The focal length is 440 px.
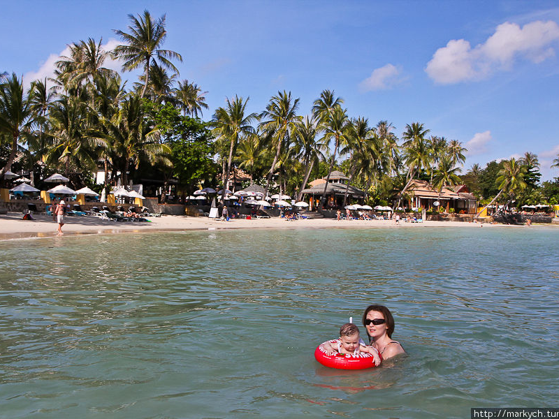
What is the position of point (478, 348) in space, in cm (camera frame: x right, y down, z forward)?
(270, 190, 596)

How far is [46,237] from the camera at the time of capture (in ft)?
59.5

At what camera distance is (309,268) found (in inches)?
504

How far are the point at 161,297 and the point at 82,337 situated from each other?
8.32 feet

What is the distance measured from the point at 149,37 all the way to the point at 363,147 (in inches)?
889

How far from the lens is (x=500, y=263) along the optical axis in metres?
15.4

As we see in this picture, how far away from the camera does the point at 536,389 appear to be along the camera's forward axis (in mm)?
4627

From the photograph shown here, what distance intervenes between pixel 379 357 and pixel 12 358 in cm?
423

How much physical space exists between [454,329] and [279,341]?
284 centimetres

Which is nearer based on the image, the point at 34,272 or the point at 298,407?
the point at 298,407

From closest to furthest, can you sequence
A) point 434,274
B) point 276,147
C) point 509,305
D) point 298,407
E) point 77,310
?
point 298,407
point 77,310
point 509,305
point 434,274
point 276,147

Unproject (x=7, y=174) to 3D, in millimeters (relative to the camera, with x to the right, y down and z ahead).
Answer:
(-20665, -2681, 33574)

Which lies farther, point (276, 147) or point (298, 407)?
point (276, 147)

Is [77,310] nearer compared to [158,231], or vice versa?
[77,310]

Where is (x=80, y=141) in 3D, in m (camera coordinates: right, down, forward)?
(-14.21, -4.86, 31.46)

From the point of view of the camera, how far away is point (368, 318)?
5.29 m

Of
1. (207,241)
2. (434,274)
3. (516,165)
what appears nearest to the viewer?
(434,274)

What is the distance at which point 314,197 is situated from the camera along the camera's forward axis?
52.9 metres

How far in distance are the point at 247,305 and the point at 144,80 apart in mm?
39342

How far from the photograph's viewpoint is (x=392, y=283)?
1063cm

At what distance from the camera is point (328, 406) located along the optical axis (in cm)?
414

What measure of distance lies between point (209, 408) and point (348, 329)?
1.64 meters

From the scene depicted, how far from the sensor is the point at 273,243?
2022 centimetres
